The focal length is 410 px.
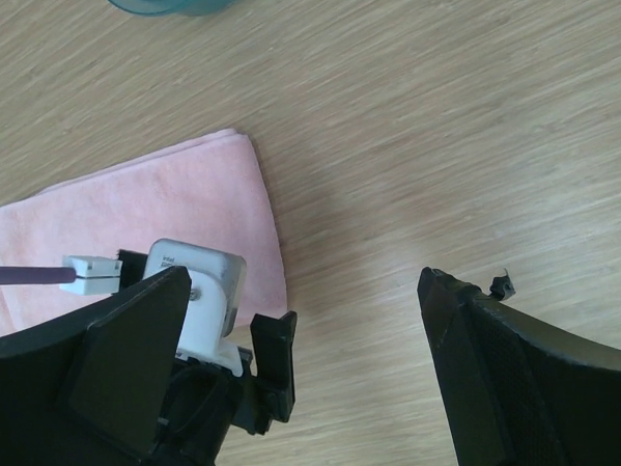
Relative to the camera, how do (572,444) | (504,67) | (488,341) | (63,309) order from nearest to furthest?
(572,444)
(488,341)
(504,67)
(63,309)

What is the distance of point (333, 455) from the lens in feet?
1.280

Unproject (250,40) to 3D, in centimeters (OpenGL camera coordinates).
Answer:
(-5.7, 18.2, -38.2)

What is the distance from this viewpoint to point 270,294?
39.4 centimetres

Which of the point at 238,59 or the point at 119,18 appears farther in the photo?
the point at 119,18

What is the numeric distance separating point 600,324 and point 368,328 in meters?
0.183

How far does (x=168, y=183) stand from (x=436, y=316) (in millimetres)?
339

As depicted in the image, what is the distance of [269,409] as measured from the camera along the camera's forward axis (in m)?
0.271

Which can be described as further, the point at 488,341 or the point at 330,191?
the point at 330,191

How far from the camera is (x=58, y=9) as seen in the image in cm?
44.8

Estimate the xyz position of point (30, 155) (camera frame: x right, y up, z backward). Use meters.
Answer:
(-0.333, 0.093, -0.477)

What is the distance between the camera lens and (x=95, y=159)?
17.62 inches

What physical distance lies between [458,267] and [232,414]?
0.216m

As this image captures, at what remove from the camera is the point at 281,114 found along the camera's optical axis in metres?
0.379

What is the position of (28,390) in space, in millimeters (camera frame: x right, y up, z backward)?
(-47, -26, -67)

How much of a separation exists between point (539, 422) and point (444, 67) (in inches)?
12.51

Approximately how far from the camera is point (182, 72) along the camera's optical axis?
1.332 feet

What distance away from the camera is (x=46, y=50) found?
458 mm

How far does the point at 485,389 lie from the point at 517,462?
1.7cm

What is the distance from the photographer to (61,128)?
0.459 metres

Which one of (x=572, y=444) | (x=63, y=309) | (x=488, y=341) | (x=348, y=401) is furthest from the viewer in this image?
(x=63, y=309)

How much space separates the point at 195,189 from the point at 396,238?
0.198 m

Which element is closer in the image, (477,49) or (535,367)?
(535,367)
